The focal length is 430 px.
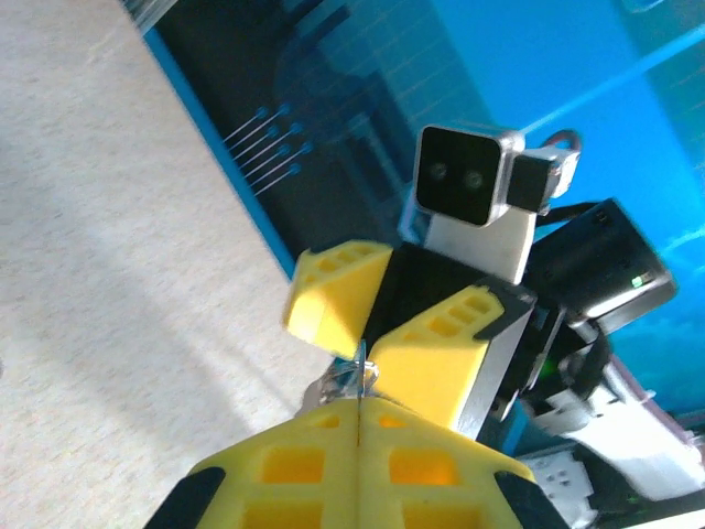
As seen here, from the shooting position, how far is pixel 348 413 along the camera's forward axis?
0.082m

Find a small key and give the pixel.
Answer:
(347, 380)

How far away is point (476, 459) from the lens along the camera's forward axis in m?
0.066

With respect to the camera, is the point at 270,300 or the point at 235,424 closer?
the point at 235,424

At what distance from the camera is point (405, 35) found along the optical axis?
2.082 feet

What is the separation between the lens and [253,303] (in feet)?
2.085

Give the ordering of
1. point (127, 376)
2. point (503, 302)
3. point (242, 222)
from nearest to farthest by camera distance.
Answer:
point (503, 302) < point (127, 376) < point (242, 222)

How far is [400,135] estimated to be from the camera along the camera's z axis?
2.224 feet

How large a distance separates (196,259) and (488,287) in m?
0.479

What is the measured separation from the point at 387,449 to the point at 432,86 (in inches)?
25.88

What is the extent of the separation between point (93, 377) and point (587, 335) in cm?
41.0

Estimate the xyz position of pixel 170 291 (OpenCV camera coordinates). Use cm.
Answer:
(-21.9, 3.3, 51.4)

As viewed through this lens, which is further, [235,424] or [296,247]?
[296,247]

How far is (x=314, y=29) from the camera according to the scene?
67.1 cm

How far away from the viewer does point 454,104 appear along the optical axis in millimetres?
642

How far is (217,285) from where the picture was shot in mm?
586

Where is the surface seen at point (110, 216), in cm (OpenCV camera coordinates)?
(-27.7, -5.4, 48.8)

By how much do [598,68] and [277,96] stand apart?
0.483m
